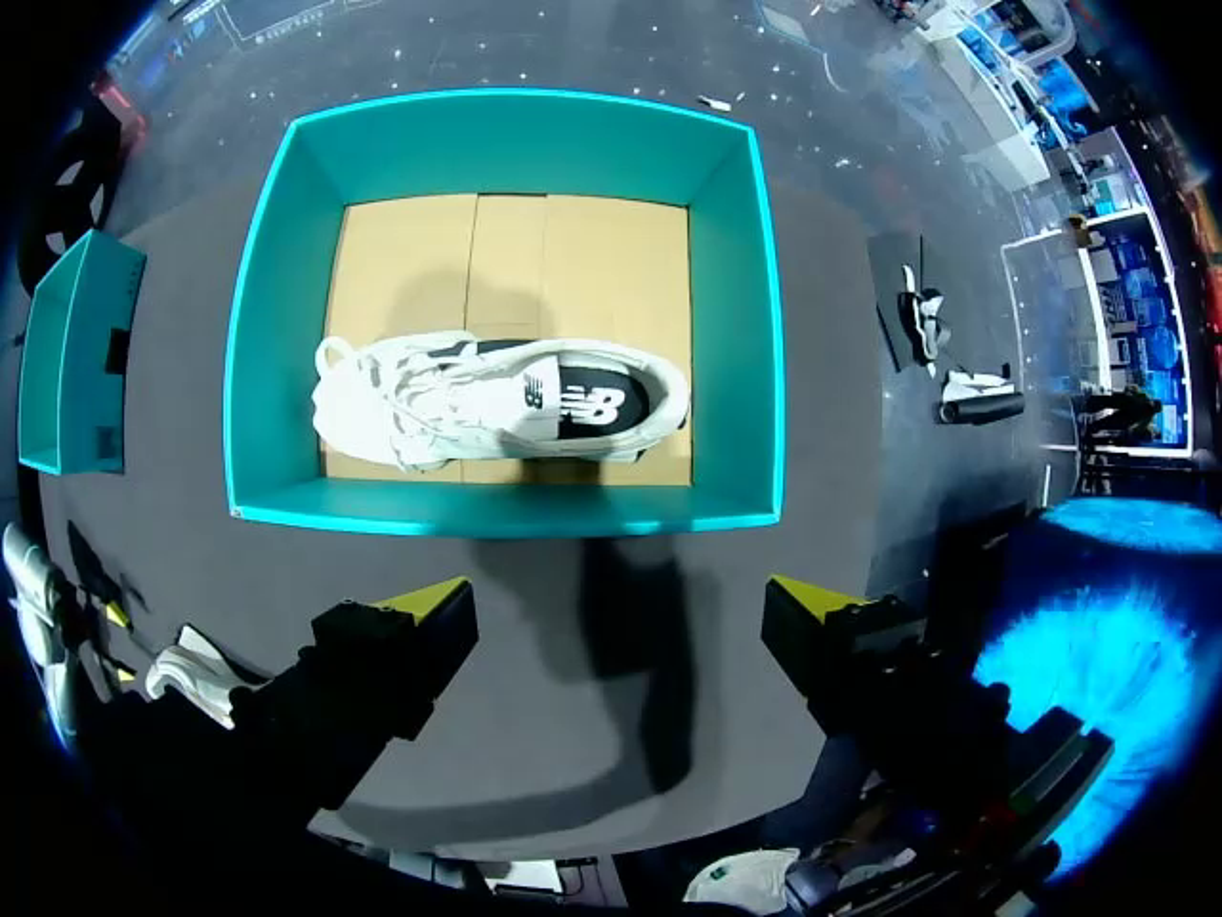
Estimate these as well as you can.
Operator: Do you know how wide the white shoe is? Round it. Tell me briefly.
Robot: 3 inches or so.
